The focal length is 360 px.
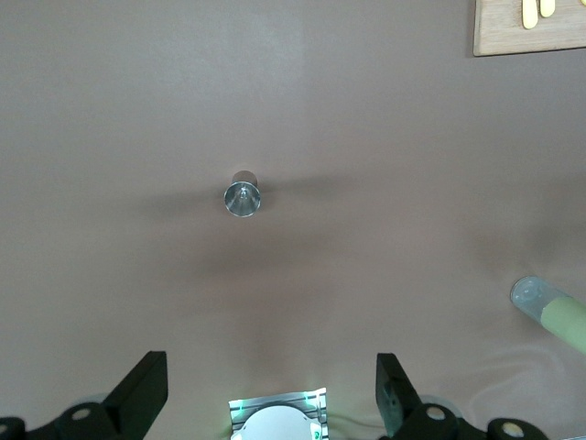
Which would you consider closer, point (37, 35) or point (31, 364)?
point (37, 35)

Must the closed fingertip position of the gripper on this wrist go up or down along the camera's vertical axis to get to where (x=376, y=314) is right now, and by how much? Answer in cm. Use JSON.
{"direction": "down", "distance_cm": 11.4}

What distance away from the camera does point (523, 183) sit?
63.7cm

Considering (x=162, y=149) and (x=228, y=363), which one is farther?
(x=228, y=363)

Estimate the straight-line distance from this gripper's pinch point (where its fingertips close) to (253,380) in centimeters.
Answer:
59.5

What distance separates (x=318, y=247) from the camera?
0.63 metres

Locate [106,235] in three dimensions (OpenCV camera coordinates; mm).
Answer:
(-308, 18, 573)

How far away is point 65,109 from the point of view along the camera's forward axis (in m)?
0.51

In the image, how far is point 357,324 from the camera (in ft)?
2.26

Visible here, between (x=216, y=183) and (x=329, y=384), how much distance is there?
1.533 feet

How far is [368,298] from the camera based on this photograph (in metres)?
0.67

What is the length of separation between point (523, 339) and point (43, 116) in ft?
3.19

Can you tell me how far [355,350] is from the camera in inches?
27.89

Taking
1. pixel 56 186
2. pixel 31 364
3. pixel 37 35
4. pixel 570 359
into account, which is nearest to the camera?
pixel 37 35

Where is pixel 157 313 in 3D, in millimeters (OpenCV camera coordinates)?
(-247, 158, 628)

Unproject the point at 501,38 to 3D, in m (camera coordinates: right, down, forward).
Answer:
(0.313, -0.284, 0.536)

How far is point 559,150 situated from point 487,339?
39.7cm

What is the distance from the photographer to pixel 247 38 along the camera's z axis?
1.674 feet

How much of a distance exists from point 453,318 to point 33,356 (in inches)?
31.11

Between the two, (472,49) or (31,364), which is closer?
(472,49)

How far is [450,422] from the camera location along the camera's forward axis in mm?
99

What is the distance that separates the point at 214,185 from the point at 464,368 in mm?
646

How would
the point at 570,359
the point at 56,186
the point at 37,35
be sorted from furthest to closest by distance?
1. the point at 570,359
2. the point at 56,186
3. the point at 37,35

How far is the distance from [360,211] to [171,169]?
31.9cm

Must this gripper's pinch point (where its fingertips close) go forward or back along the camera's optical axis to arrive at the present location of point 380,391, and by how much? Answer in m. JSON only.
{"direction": "back", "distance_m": 0.023}

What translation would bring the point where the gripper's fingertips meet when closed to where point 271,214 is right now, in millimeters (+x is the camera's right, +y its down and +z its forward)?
(-31, -79, 434)

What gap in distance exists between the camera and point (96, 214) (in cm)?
56.1
